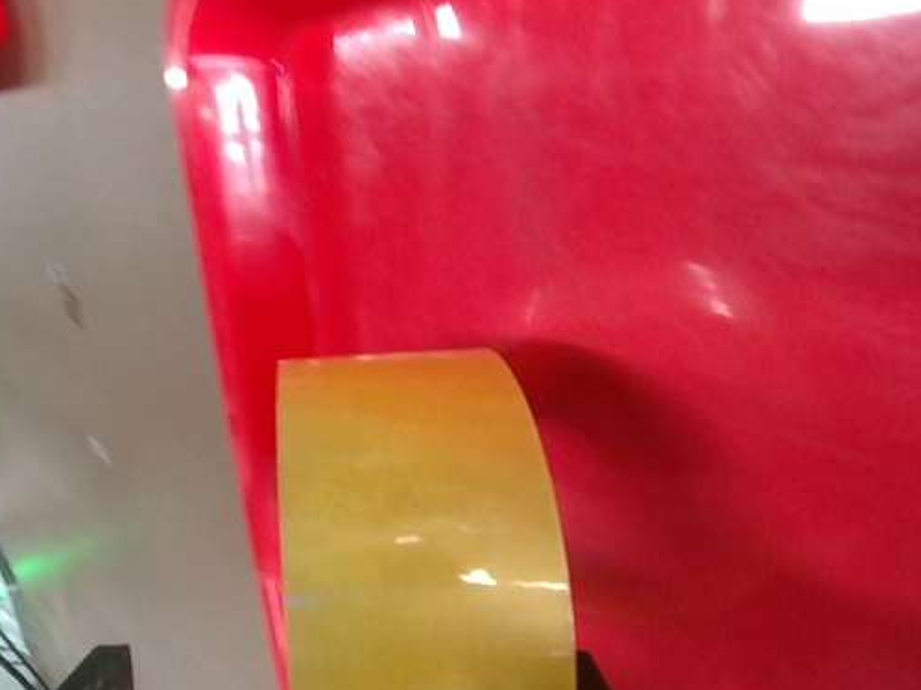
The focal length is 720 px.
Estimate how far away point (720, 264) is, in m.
0.142
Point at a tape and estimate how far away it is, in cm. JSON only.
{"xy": [421, 591], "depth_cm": 12.0}
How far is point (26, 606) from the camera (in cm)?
108.6
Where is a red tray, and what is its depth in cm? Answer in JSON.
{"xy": [763, 331], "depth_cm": 14.0}
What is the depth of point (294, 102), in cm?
22.5
